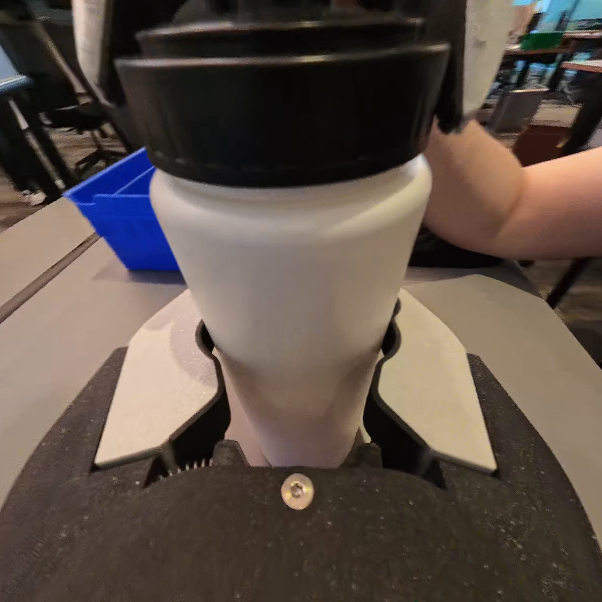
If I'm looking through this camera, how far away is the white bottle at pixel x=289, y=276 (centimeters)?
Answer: 5.6 centimeters
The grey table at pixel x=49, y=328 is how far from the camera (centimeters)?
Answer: 28.0 centimeters
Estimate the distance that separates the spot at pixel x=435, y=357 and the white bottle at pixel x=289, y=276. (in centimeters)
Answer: 5.8 centimeters
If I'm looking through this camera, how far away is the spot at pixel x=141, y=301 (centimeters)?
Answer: 30.7 centimeters
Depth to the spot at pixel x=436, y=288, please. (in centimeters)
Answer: 30.9 centimeters
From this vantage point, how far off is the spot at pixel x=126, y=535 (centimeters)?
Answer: 4.3 centimeters
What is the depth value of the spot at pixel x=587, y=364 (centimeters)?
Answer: 23.2 centimeters
